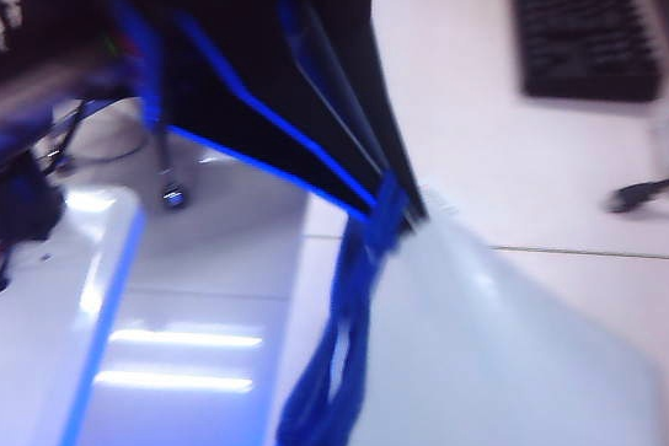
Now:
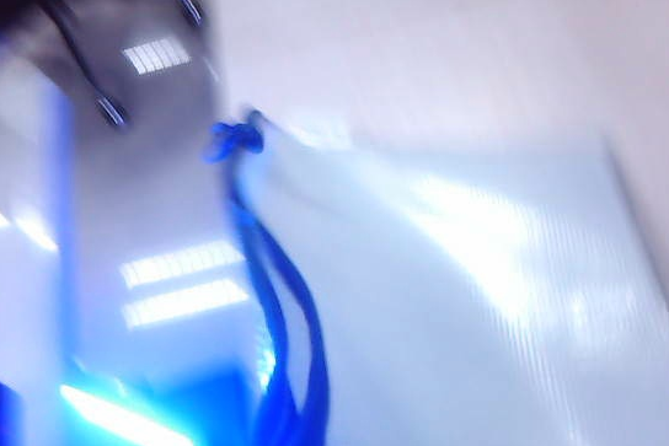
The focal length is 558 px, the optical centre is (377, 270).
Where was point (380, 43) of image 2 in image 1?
[467, 288]
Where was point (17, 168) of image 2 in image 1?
[79, 295]
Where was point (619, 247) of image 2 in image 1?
out of view
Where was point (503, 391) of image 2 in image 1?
out of view
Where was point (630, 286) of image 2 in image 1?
out of view
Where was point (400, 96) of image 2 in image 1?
[474, 350]
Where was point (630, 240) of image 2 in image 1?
out of view
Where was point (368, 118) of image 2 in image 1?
[437, 363]
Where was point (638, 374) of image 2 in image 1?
out of view
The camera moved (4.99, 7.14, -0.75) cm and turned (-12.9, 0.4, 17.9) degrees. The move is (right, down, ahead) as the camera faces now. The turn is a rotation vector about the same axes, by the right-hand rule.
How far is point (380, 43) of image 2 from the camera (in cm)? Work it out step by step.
Same point in image 1: (467, 288)
Lens distortion: small
With the camera's turn undone = (467, 288) rotated by (12.9, -0.4, -17.9) degrees = (447, 134)
Disparity in y = 134 − 43 = 91 px
Pixels from centre = 134 − 270 = -136 px
Depth = (focal length × move down − pixels from centre × move ahead) ÷ disparity = (558 × 7.14 − (-136) × (-0.75)) ÷ 91 = (3984.12 − 102) ÷ 91 = 3882.12 ÷ 91 = 42.7 cm
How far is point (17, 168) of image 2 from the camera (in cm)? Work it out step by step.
Same point in image 1: (79, 295)
Lens distortion: small
With the camera's turn undone = (79, 295) rotated by (12.9, -0.4, -17.9) degrees = (78, 262)
Disparity in y = 262 − 168 = 94 px
Pixels from centre = 262 − 270 = -8 px
Depth = (focal length × move down − pixels from centre × move ahead) ÷ disparity = (558 × 7.14 − (-8) × (-0.75)) ÷ 94 = (3984.12 − 6) ÷ 94 = 3978.12 ÷ 94 = 42.3 cm
